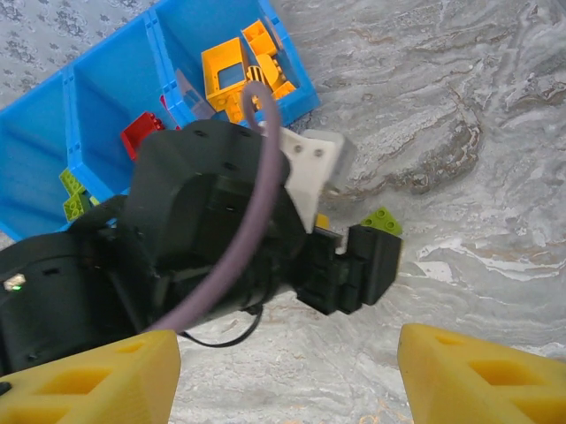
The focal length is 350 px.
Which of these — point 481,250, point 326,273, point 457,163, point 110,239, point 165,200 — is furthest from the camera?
point 457,163

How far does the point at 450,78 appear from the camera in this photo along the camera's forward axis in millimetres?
414

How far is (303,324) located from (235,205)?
259 mm

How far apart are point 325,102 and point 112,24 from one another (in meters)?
0.425

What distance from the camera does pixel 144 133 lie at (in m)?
0.552

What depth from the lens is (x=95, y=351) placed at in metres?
0.078

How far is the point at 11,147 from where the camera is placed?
1.766 ft

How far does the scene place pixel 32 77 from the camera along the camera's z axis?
2.192ft

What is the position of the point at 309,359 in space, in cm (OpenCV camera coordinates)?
(2.6, 15.5, 36.2)

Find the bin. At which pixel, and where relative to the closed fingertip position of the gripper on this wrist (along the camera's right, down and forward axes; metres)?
(106, 105), offset (-0.288, -0.208, 0.460)

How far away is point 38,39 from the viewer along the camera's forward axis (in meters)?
0.606

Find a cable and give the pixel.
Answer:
(267, 181)

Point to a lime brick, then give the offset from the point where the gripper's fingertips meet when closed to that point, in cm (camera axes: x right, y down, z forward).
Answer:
[382,218], offset (10.3, -2.9, 27.1)

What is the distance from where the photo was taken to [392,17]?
1.559 ft

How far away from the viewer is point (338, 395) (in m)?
0.341

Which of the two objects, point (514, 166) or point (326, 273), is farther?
point (514, 166)

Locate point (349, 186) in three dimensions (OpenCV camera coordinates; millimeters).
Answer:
(78, -31, 412)

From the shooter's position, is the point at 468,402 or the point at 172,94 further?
the point at 172,94

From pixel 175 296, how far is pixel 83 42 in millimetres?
654
